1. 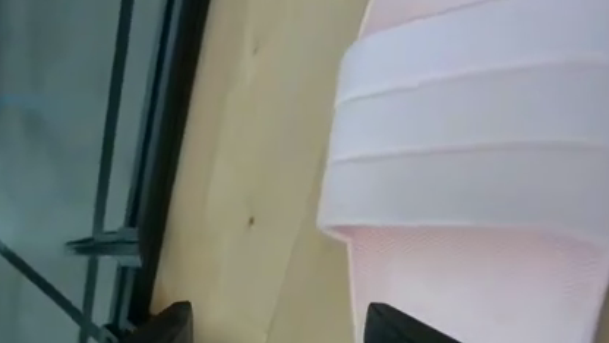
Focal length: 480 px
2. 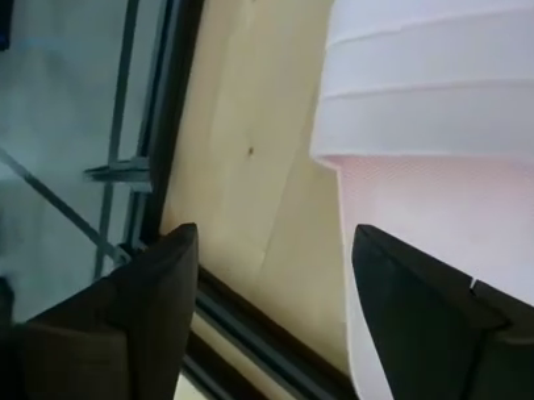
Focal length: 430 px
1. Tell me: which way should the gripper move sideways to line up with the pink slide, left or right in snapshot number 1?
right
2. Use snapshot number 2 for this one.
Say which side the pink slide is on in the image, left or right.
right
